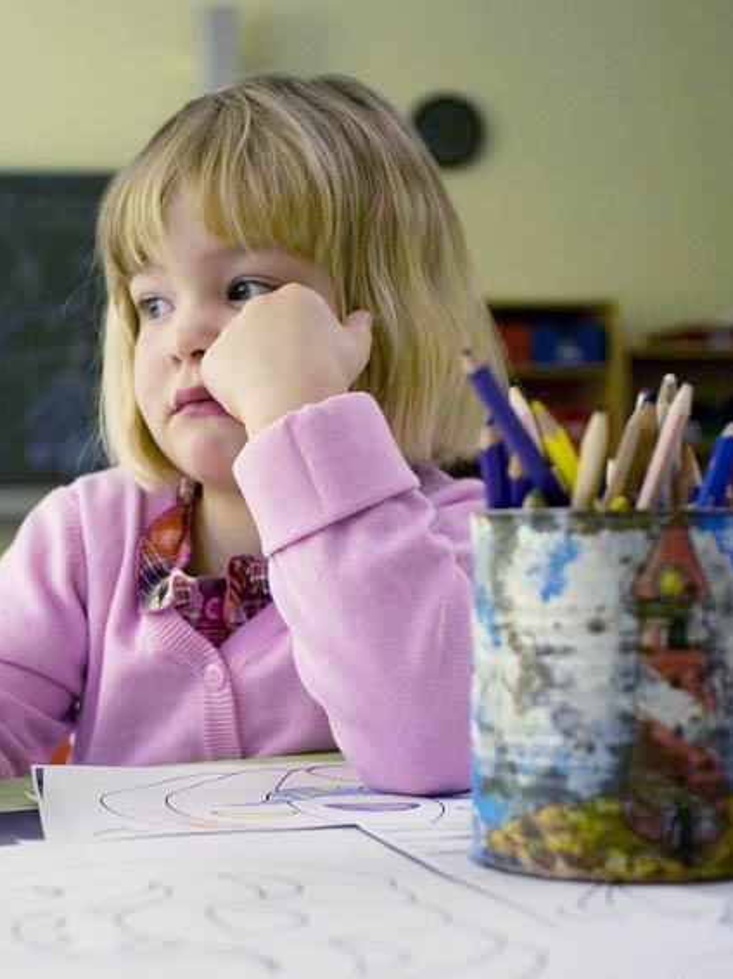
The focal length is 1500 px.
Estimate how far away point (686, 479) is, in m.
0.521
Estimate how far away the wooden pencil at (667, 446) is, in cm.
50.2
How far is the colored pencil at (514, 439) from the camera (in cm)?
51.0
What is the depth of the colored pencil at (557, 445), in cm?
52.1
